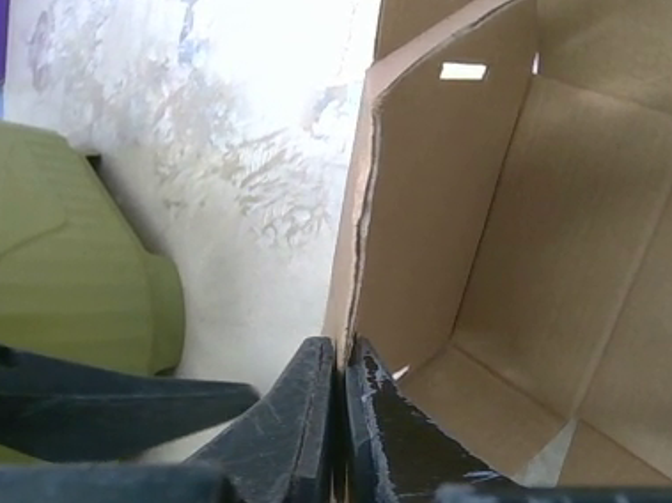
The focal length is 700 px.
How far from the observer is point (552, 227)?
23.7 cm

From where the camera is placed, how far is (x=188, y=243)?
42.5cm

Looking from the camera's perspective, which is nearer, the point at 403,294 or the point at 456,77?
the point at 456,77

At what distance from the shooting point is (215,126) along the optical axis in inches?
16.02

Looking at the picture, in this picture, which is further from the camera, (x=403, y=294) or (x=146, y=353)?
(x=146, y=353)

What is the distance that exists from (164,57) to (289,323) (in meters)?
0.211

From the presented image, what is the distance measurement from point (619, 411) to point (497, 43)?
0.123 m

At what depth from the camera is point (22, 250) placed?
0.364 metres

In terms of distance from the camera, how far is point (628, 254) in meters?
0.220

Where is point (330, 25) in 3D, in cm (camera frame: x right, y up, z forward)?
(-0.2, 10.8, 33.7)

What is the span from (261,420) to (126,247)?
0.340 metres

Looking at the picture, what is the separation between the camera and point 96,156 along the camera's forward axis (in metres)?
0.520

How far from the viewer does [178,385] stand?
219mm

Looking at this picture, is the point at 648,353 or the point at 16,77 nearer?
the point at 648,353

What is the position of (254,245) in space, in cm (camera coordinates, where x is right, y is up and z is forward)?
(-4.4, 0.3, 37.6)

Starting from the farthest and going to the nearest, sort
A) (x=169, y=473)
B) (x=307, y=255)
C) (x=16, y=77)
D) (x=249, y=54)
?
1. (x=16, y=77)
2. (x=249, y=54)
3. (x=307, y=255)
4. (x=169, y=473)

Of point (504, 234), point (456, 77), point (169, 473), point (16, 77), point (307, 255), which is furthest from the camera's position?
point (16, 77)

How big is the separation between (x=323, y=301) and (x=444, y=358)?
8.7cm

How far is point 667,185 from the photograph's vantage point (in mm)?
212

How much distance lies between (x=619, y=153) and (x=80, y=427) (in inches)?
7.48

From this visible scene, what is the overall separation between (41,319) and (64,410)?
16.5cm

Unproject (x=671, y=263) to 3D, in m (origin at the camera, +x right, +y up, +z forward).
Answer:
(0.102, -0.004, 0.211)

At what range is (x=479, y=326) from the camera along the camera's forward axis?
259 millimetres
